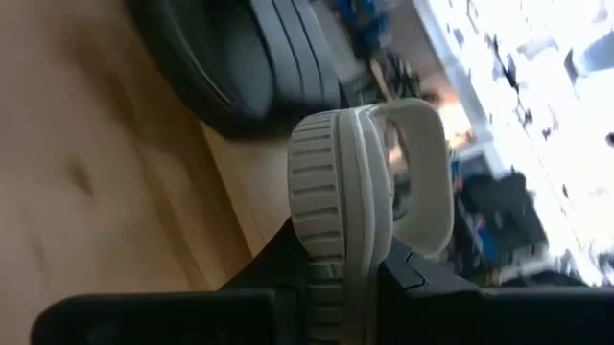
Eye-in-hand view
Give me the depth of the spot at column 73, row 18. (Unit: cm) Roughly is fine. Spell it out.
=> nineteen centimetres
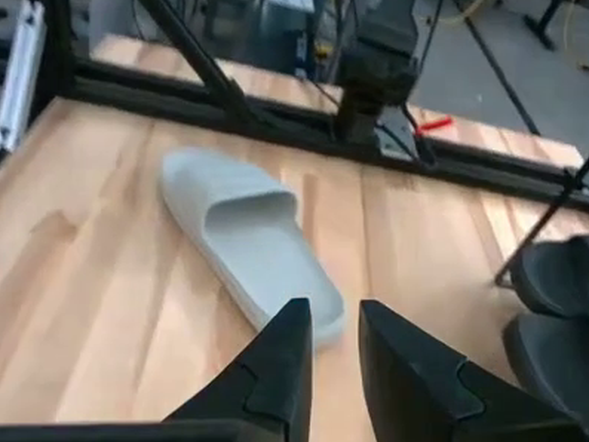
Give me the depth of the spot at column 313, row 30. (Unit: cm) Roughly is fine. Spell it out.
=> two hundred forty centimetres
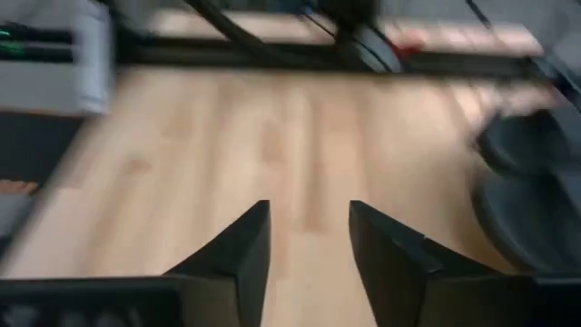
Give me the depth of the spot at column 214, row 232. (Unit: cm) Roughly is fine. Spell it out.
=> thirty centimetres
